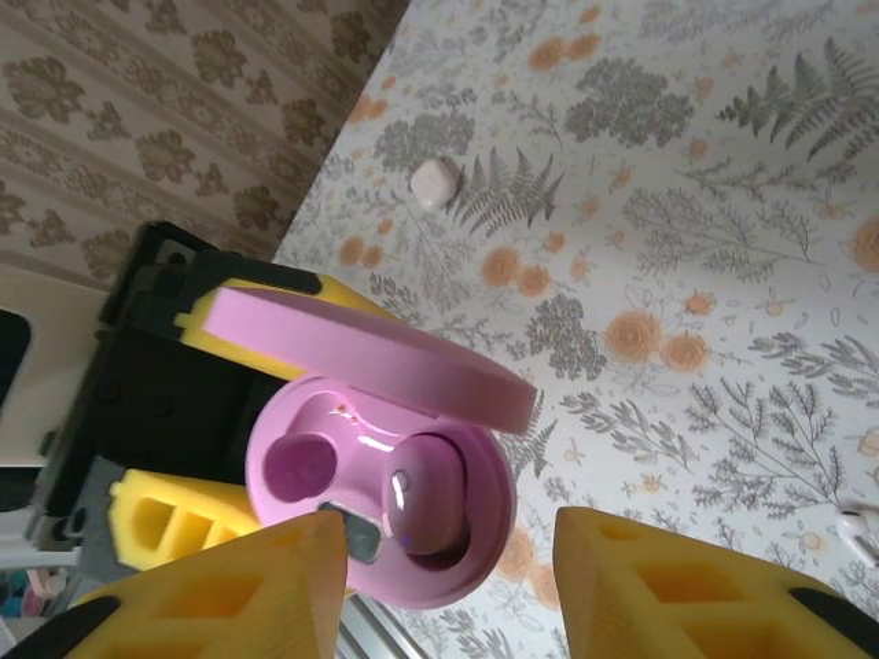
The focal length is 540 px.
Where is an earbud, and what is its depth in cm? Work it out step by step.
Pixel: (422, 488)
Edge pixels: (422, 435), (425, 555)
Apparent span = sqrt((425 - 422)**2 + (555 - 435)**2) = 120 px
Physical span ~ 2.1 cm
Depth = focal length * physical span / apparent span = 540 * 2.1 / 120 = 9.4 cm
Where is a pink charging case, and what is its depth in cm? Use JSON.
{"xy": [392, 385], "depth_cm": 7.2}
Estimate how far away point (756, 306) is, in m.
0.373
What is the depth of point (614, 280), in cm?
44.1
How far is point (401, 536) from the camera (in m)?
0.096
